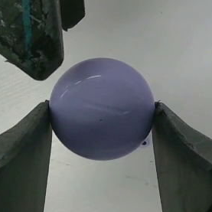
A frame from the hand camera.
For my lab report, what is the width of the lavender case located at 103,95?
I'd put it at 1.8 inches.
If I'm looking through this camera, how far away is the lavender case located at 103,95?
Around 5.0 inches.
